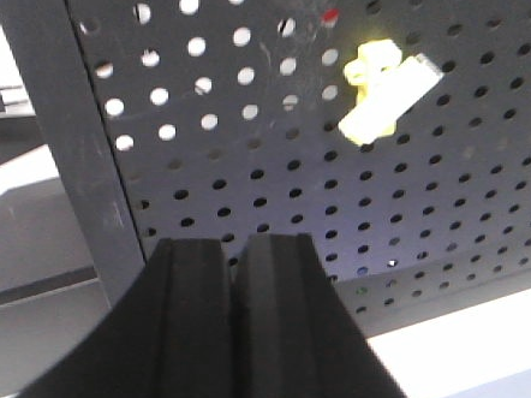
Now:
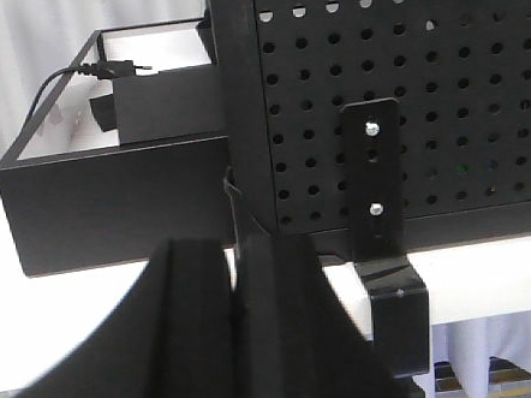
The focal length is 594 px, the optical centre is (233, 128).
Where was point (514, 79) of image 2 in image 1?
[417, 214]
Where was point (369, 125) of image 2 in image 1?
hidden
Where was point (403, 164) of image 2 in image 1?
hidden
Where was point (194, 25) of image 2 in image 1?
hidden
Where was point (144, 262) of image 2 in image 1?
hidden
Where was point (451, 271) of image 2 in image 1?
hidden
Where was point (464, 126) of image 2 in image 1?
[364, 260]
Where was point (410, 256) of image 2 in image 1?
hidden
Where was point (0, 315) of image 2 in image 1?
out of view
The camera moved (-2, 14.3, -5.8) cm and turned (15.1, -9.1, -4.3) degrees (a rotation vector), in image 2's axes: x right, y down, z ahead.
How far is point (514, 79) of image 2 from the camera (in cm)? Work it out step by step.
Match in image 1: (417, 214)
Lens distortion: small
Corrected for the turn = (417, 214) rotated by (-15.1, 9.1, 4.3) degrees = (534, 417)
Shift in y = 417 - 79 = 338 px
Pixels from centre = 417 - 128 = 289 px
Depth = (focal length * move down - pixels from centre * move ahead) / shift = (594 * 14.3 - 289 * (-5.8)) / 338 = (8494.2 - (-1676.2)) / 338 = 10170.4 / 338 = 30.1 cm
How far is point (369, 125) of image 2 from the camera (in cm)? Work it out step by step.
Match in image 1: hidden, so can't triangulate
Depth ≈ 29.9 cm
